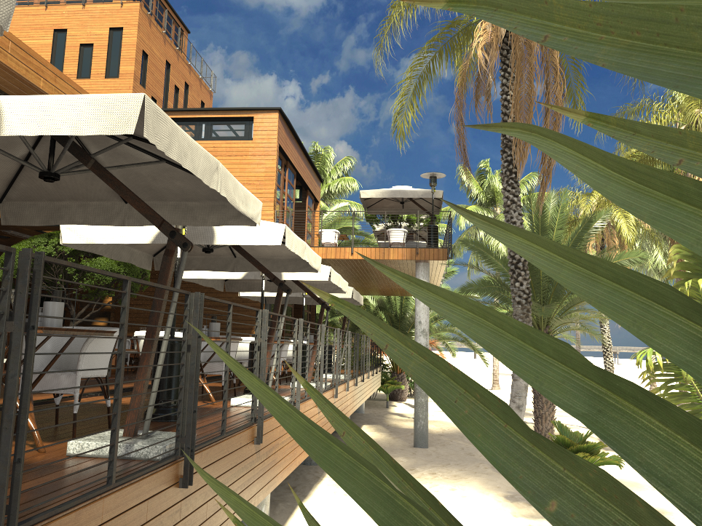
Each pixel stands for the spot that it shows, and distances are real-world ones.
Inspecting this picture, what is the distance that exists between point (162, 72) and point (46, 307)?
28274 millimetres

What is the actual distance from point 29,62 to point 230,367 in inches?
256

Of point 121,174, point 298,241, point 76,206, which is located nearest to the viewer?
point 121,174

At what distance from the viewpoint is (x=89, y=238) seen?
662 cm

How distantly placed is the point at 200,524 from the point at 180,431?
2.60 feet

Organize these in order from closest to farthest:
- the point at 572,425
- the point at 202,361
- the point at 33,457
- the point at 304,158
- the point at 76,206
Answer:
the point at 33,457, the point at 76,206, the point at 202,361, the point at 304,158, the point at 572,425

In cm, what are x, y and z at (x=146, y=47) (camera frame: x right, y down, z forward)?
(-904, -951, 2817)

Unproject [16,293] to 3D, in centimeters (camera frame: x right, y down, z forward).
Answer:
(-119, 11, 229)

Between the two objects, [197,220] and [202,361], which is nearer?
[197,220]

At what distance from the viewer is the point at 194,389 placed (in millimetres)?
3962

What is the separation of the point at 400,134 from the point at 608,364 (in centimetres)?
1156

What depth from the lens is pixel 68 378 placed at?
15.1 ft

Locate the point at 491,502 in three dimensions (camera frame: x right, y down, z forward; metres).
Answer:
(2.26, 3.86, 10.54)

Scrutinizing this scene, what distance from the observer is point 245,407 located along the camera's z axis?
7.06m

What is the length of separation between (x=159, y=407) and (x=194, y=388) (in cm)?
198

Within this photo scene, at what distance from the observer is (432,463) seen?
14.4 m

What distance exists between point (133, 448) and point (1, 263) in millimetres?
9119

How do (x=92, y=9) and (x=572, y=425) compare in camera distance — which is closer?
(x=572, y=425)

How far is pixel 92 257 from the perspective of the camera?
1194 centimetres

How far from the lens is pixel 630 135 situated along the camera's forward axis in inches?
7.1

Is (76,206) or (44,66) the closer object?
(76,206)

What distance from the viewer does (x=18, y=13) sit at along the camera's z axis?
2798 cm

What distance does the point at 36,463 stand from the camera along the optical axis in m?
3.61
